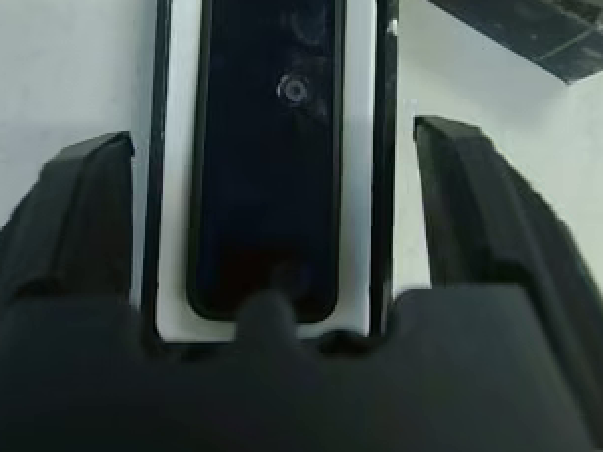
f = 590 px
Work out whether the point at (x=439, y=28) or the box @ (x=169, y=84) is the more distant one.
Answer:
point at (x=439, y=28)
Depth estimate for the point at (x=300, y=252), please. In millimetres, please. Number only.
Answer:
118
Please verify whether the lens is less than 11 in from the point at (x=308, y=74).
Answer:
yes
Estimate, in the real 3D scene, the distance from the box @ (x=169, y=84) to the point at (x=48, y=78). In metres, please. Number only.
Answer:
0.037
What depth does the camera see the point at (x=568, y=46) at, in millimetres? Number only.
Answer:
130
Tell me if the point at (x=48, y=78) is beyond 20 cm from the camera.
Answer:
no
